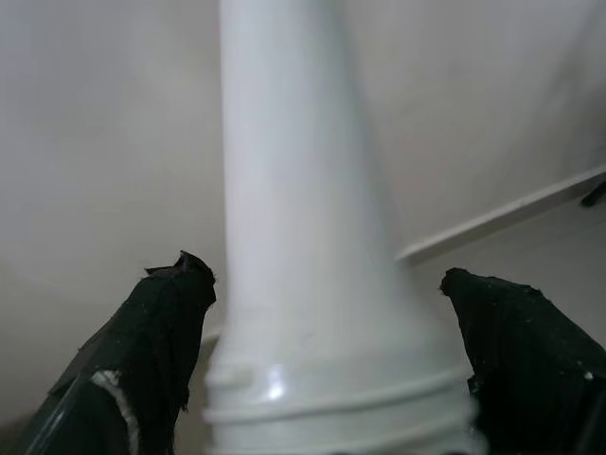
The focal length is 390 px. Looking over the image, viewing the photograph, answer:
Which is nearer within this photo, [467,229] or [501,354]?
[501,354]

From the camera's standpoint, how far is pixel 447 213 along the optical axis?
84.4 centimetres

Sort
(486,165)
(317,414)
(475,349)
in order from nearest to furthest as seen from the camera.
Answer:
(317,414), (475,349), (486,165)

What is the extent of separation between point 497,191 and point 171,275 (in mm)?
887

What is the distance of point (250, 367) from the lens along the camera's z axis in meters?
0.072

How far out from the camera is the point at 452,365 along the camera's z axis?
2.69 inches

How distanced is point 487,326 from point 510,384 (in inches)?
0.50

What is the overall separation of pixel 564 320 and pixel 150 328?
7.4cm

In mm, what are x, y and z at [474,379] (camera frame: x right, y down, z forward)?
(37, 33, 83)

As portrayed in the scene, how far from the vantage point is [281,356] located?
0.072 metres

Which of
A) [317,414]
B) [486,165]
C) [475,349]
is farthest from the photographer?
[486,165]

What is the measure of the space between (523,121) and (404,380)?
2.808ft

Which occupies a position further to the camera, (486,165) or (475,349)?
(486,165)

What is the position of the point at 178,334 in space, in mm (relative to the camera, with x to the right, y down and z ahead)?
(-25, 21, 75)

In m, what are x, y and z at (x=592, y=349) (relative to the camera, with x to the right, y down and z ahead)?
(0.047, 0.020, 0.062)

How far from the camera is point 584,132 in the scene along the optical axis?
81.0 cm

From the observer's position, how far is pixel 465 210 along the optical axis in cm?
85.4

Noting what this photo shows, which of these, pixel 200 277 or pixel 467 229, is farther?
pixel 467 229

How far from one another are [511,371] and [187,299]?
65 millimetres

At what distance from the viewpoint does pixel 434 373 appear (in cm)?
6.8

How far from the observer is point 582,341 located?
6.4 centimetres

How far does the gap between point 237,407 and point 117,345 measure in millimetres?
22

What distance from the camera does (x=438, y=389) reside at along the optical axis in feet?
0.217
